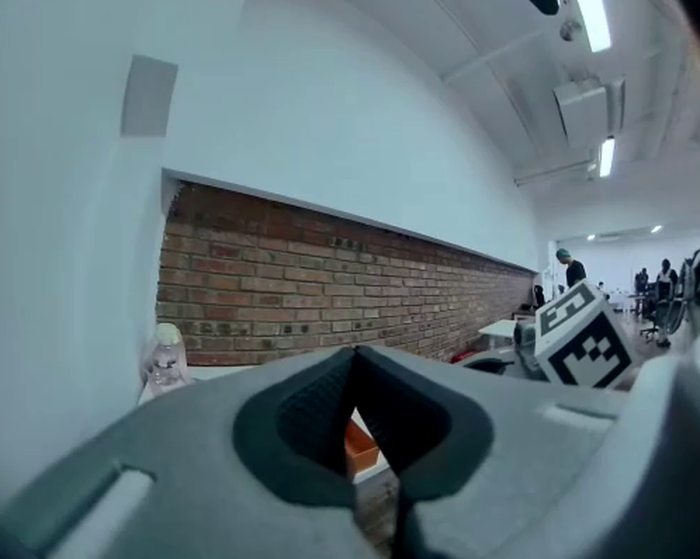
Report the depth value at the spot at (194, 295). Use mm.
687
depth of the spot at (464, 145) relative to the spot at (172, 180), how much more
Use mm.
1019
how far away is the spot at (541, 135) from the camera in this shot
Use mm.
2076
The spot at (399, 135) vs the spot at (540, 129), which is nearer the lens?
spot at (399, 135)
Can you tell how far the spot at (373, 150) is from the camera? Use mm.
938
